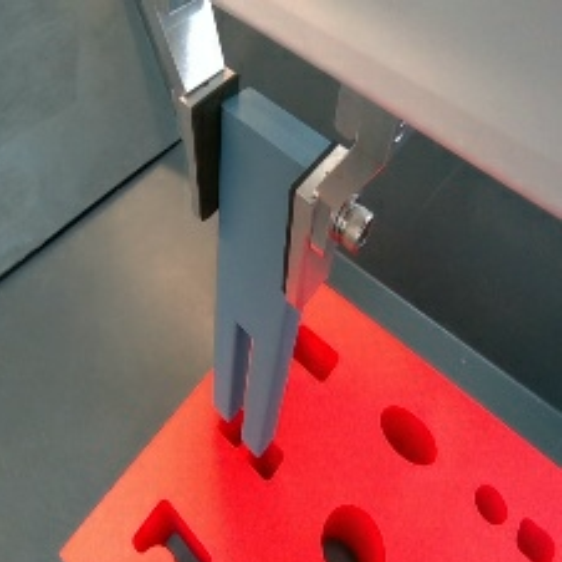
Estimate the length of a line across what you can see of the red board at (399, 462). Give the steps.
True size ≈ 26.2 cm
Opposite edges: (133, 462), (553, 462)
Apparent size = 553 - 133 = 420 px
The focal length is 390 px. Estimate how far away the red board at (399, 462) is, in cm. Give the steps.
Depth = focal length × true size / apparent size = 390 × 26.2 / 420 = 24.3 cm
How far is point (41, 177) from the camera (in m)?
0.401
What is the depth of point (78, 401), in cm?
31.7
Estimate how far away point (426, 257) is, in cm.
34.4
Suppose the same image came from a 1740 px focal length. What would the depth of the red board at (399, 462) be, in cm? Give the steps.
Depth = focal length × true size / apparent size = 1740 × 26.2 / 420 = 108.5 cm
